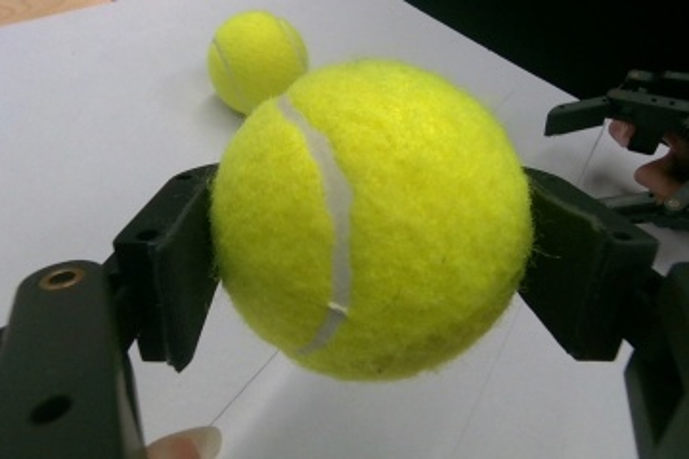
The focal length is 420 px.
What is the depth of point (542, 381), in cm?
22.5
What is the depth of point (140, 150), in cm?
25.2
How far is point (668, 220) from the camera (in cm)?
25.0
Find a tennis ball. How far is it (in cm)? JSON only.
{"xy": [257, 50], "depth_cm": 25.1}
